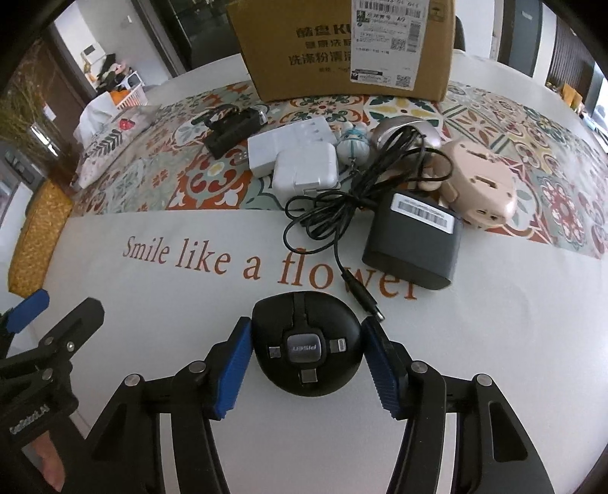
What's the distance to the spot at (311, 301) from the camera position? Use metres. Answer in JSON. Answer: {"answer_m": 0.108}
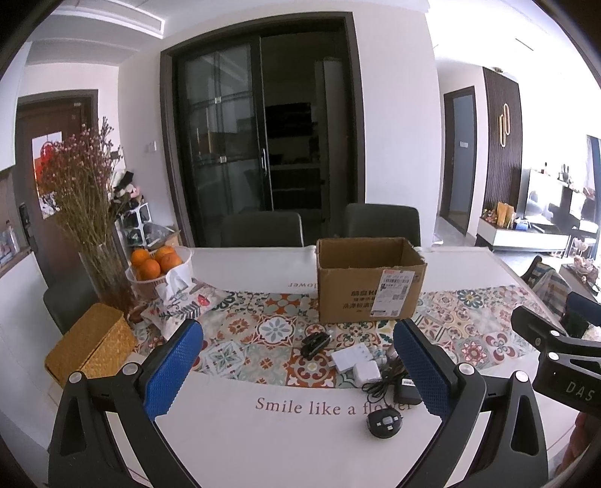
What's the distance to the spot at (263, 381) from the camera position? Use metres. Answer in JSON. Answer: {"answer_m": 0.395}
